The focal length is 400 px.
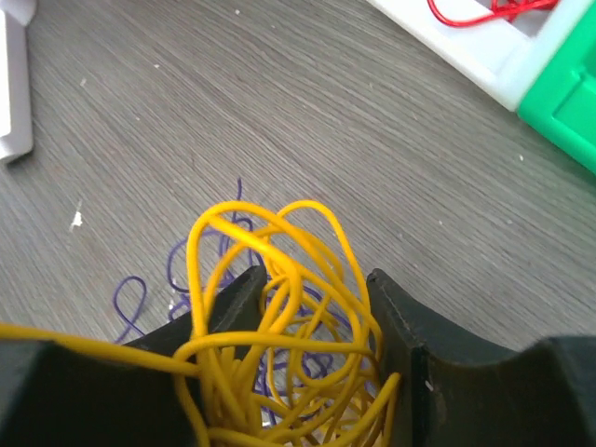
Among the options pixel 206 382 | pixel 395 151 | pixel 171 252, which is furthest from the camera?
pixel 171 252

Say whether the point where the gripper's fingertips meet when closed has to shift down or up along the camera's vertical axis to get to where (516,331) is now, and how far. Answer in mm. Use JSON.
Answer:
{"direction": "down", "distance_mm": 30}

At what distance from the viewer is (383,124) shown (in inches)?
9.17

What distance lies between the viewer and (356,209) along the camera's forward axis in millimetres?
222

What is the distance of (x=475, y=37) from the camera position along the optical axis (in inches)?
7.33

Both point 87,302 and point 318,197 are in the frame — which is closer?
point 318,197

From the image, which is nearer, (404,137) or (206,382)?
(206,382)

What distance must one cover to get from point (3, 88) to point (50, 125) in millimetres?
46

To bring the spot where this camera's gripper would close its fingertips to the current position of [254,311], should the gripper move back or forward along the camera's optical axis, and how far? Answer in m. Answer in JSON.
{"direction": "back", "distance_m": 0.026}

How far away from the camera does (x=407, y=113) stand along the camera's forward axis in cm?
23.0

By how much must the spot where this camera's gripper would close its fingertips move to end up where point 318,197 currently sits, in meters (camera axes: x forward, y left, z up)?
(0.083, -0.006, 0.035)

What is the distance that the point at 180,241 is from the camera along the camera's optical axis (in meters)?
0.254

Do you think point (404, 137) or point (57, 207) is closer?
point (404, 137)

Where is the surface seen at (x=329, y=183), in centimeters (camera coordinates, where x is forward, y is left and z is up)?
(23.2, -1.8, 2.3)

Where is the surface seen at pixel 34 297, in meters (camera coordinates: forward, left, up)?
(0.278, 0.176, -0.050)

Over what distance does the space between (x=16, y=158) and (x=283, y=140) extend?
215 millimetres

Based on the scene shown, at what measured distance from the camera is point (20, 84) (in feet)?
1.131

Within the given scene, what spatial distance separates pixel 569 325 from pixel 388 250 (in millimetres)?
88

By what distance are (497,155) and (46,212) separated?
304mm

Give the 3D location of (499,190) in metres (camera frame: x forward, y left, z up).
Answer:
(0.199, -0.103, 0.017)

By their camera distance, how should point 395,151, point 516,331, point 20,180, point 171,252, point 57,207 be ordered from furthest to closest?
point 20,180, point 57,207, point 171,252, point 395,151, point 516,331

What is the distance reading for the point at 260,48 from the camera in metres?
0.284

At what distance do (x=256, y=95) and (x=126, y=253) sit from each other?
134 millimetres

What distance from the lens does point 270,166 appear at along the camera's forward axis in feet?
0.818

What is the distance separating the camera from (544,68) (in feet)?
0.540

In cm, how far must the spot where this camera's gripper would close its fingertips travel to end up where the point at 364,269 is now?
6.7

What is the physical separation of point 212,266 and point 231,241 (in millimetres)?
18
